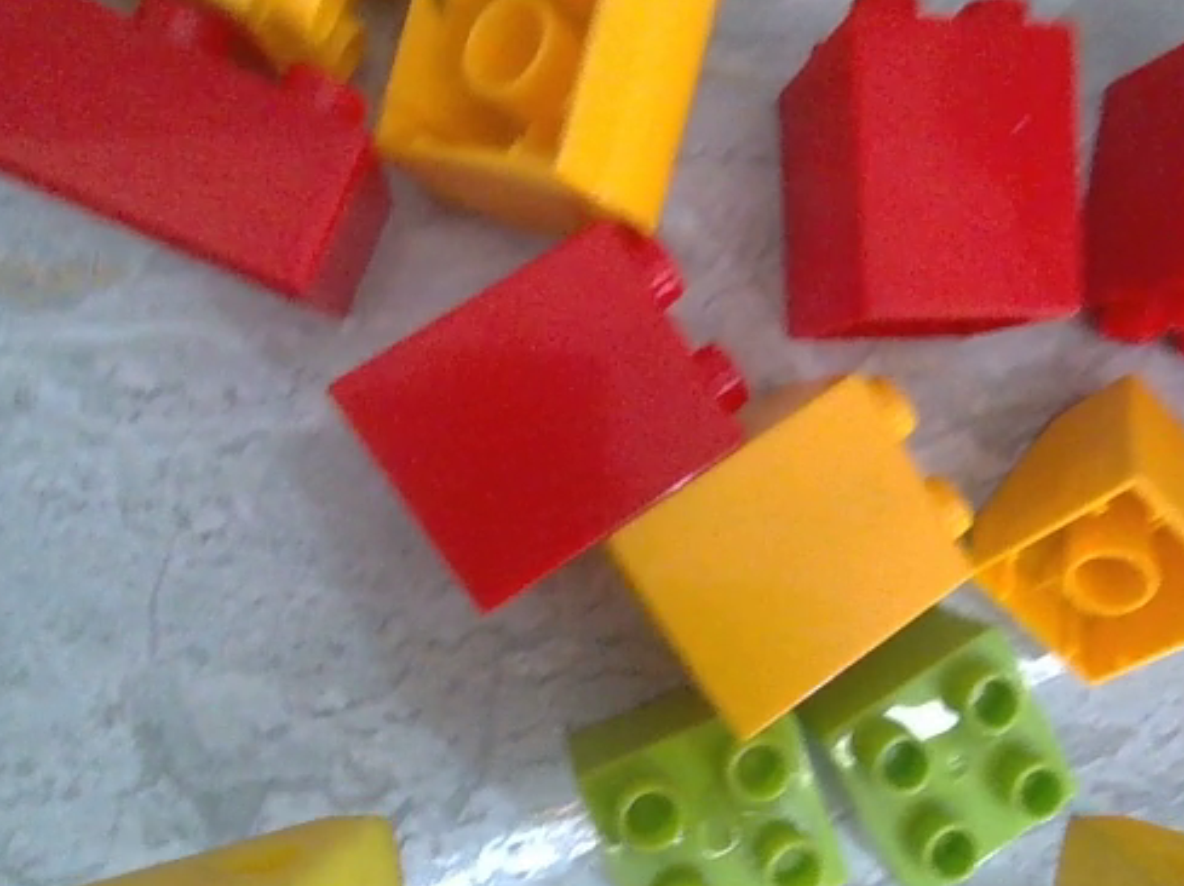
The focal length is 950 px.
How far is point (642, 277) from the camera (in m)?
0.112
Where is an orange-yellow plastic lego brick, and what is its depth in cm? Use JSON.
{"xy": [1114, 541], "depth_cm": 14.1}
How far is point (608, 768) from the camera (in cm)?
12.9
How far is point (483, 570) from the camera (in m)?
0.111
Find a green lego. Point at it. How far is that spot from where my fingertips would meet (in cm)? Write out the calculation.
Where the fingertips would meet: at (727, 869), depth ≈ 9.3 cm
Green lego: at (940, 746), depth ≈ 14.0 cm
Forward = object depth - fingertip depth = 14.0 - 9.3 = 4.7 cm
Right of the fingertips ≈ 3.2 cm
Down from the fingertips ≈ 0.0 cm
Straight-line distance = √(forward² + right² + down²) = √(4.7² + 3.2² + 0.0²) = 5.7 cm
